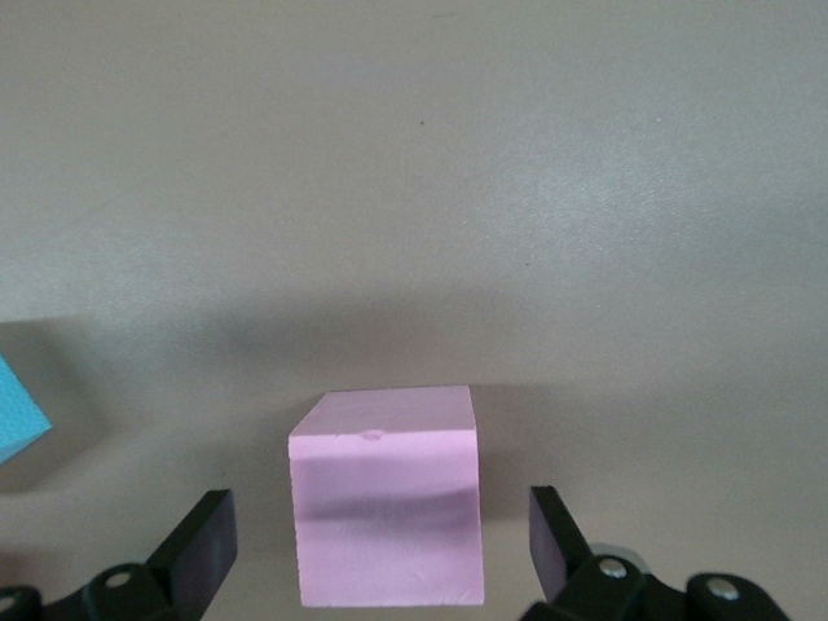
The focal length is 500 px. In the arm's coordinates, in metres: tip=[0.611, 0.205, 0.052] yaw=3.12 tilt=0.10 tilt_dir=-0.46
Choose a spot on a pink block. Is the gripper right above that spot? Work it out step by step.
Pink block: at (383, 492)
Spot straight below the gripper: (384, 494)
Error right in the image ≈ 0.000 m
Error up in the image ≈ 0.001 m
Image right, in the arm's axes = (cos(yaw), sin(yaw)) = (cos(3.12), sin(3.12)) = (-1.000, 0.022)
Image up, in the arm's axes = (-sin(yaw), cos(yaw)) = (-0.022, -1.000)
Move = error right * image right + error up * image up = 0.000 * (-1.000, 0.022) + 0.001 * (-0.022, -1.000) = (0.000, -0.001) m
Target = tip + move = (0.611, 0.205) + (0.000, -0.001) = (0.611, 0.204) m
Distance to move = sqrt(0.000^2 + (-0.001)^2) = 0.001 m
Lined up (within 0.02 m)? 0.001 < 0.02, so yes
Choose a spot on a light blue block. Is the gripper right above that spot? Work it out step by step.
Light blue block: at (20, 413)
Spot straight below the gripper: (384, 494)
Error right in the image ≈ -0.171 m
Error up in the image ≈ 0.012 m
Image right, in the arm's axes = (cos(yaw), sin(yaw)) = (cos(3.12), sin(3.12)) = (-1.000, 0.022)
Image up, in the arm's axes = (-sin(yaw), cos(yaw)) = (-0.022, -1.000)
Move = error right * image right + error up * image up = -0.171 * (-1.000, 0.022) + 0.012 * (-0.022, -1.000) = (0.171, -0.016) m
Target = tip + move = (0.611, 0.205) + (0.171, -0.016) = (0.782, 0.189) m
Distance to move = sqrt(0.171^2 + (-0.016)^2) = 0.172 m
Lined up (within 0.02 m)? 0.172 >= 0.02, so no
